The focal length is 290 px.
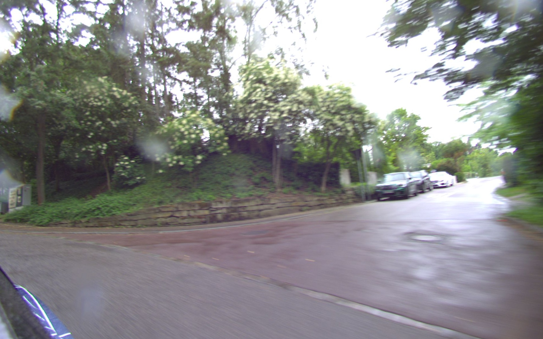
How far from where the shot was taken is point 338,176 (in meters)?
16.3

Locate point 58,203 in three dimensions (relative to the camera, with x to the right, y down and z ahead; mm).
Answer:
(-10821, 1698, 14537)

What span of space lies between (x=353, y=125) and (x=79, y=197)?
1477 cm

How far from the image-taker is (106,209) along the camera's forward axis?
1125cm

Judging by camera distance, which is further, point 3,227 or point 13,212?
point 13,212

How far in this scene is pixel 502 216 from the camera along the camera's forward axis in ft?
23.5

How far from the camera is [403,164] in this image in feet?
89.5

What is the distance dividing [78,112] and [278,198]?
9.84 m

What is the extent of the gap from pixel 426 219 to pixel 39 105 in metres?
12.5

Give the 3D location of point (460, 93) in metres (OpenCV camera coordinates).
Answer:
(4.67, -1.83, 7.11)

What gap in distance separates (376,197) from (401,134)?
106ft

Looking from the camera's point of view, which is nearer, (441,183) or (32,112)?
(32,112)

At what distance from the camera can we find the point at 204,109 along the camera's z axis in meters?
13.5

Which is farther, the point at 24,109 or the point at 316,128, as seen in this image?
the point at 316,128

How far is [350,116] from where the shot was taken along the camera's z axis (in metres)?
14.2

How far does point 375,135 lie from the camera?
52.1ft

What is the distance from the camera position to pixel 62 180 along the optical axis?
17.2 metres

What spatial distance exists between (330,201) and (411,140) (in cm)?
3393

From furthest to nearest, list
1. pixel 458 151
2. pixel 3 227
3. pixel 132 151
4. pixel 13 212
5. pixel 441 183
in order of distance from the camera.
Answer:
pixel 458 151 > pixel 441 183 > pixel 132 151 > pixel 13 212 > pixel 3 227

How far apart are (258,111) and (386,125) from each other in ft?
22.7

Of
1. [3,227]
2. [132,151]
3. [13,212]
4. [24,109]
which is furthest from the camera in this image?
[132,151]

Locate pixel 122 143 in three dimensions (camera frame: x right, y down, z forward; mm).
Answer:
(-8916, -1545, 17113)

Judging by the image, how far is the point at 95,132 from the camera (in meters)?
13.4
